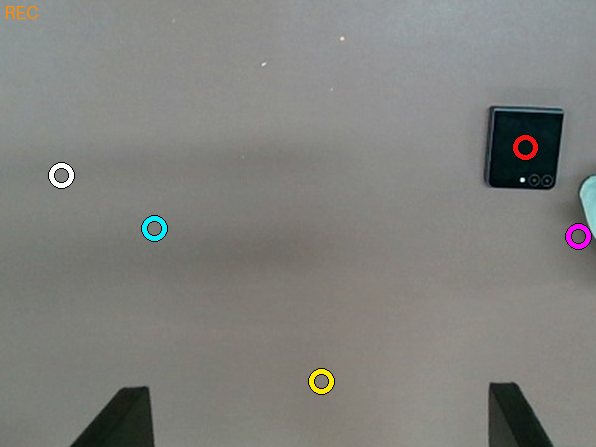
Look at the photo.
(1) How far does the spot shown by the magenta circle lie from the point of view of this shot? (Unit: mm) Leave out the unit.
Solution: 585
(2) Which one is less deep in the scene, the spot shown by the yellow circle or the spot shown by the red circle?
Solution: spot shown by the red circle
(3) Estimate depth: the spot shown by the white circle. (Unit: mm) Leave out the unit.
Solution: 632
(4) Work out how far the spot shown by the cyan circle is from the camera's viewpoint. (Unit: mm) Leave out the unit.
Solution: 637
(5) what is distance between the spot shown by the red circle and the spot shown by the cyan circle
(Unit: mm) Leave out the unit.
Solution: 401
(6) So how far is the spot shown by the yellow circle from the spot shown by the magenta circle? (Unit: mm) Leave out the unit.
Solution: 328
